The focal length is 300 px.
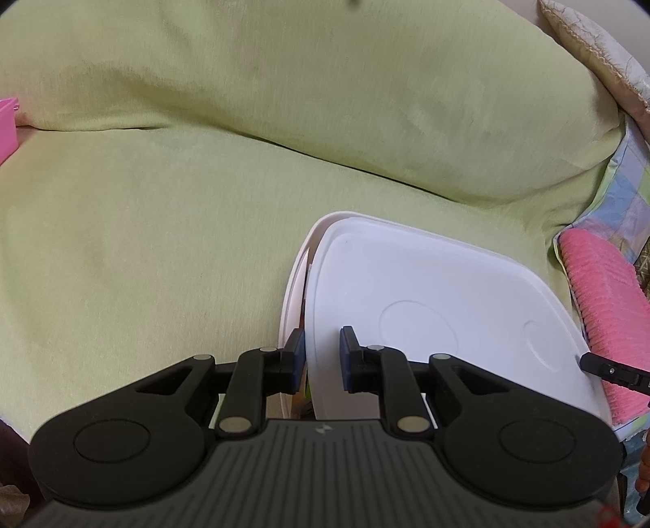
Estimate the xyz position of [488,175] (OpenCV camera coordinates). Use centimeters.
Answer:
(33.1, -17.1, 53.7)

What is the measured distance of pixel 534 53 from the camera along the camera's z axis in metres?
0.34

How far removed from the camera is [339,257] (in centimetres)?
19.8

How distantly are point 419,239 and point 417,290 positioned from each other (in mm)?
52

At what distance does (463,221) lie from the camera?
0.56 metres

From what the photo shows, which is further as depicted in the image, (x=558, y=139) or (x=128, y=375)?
(x=558, y=139)

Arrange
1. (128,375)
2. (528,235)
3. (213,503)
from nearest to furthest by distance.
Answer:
1. (213,503)
2. (128,375)
3. (528,235)

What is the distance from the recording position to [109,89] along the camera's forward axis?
0.39 metres

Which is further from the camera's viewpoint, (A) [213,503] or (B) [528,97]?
(B) [528,97]

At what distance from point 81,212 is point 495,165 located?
2.380 ft

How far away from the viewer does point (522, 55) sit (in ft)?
1.15

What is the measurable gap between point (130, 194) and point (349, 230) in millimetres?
344

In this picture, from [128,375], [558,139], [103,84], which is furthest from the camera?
[558,139]

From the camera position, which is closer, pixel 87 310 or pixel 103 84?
pixel 87 310

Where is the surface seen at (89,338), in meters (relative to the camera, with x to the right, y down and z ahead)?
(-0.245, 0.082, 0.231)

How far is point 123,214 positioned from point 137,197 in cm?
4.0

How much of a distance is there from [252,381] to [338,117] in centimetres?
48.4

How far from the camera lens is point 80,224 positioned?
0.999 ft

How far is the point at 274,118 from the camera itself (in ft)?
1.59

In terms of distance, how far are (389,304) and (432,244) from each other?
3.05 inches

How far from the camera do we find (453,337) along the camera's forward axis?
0.18 meters

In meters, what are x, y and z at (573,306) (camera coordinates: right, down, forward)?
(0.581, 0.111, 0.525)

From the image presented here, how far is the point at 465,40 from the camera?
1.154ft
